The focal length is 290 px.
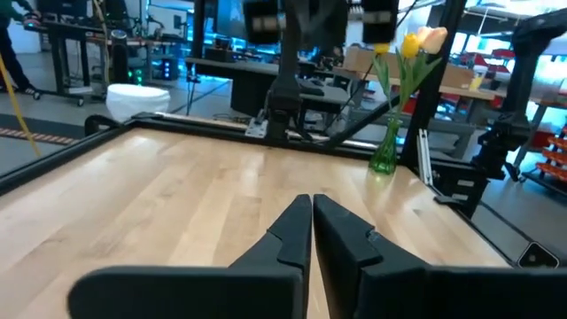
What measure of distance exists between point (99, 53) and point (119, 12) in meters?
0.865

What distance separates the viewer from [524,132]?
29.07 inches

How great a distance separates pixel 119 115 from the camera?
2.346 m

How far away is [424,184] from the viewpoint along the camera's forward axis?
68.2 centimetres

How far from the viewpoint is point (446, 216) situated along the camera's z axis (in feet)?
1.782

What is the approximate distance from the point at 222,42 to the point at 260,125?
2.339ft

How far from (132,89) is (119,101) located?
0.162 m

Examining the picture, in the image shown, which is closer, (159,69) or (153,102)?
(153,102)

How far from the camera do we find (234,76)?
1.341m

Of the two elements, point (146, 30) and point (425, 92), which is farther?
point (146, 30)

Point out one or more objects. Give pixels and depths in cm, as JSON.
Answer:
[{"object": "green vase", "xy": [385, 152], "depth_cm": 70.3}]

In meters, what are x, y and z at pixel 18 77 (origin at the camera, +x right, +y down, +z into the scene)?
(-3.730, -1.184, 3.961)

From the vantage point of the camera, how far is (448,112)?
2988 mm

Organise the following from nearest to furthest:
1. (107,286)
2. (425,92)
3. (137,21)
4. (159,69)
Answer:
(107,286) < (425,92) < (137,21) < (159,69)

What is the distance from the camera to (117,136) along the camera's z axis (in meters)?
0.659

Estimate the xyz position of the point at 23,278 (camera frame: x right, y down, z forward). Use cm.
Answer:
(-25.6, 11.3, 27.7)

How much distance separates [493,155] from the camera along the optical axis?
2.603 ft

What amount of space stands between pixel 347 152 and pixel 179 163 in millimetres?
431
